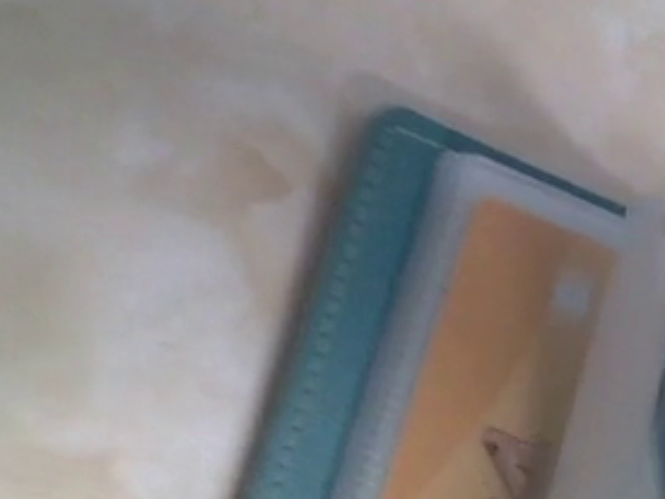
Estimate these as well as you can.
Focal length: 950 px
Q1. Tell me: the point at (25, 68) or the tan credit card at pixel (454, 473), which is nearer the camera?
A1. the point at (25, 68)

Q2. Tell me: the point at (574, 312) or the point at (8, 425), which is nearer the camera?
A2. the point at (8, 425)

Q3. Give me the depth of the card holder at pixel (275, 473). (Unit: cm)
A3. 14.4 centimeters

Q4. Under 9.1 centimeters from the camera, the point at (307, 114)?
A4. no

